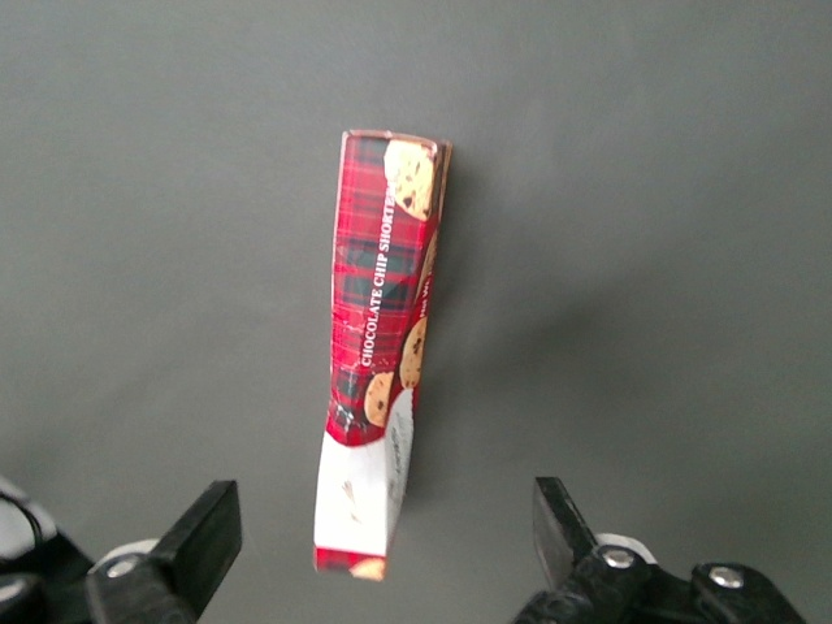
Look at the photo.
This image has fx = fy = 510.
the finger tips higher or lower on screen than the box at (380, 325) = lower
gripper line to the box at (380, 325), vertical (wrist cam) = up by 3.3 centimeters
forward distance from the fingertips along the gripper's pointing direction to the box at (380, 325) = 10.0 centimeters
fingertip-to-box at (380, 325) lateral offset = left by 0.7 centimeters
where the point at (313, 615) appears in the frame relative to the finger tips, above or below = below
